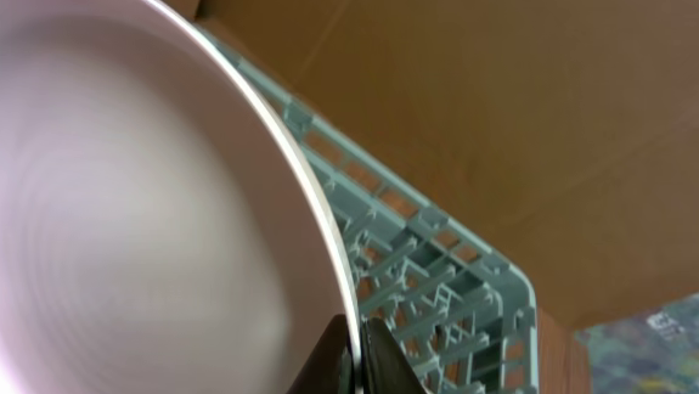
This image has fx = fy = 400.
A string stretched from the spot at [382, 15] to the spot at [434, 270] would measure 331 mm.
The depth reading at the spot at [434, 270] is 492 mm.
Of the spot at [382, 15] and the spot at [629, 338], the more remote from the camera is the spot at [629, 338].
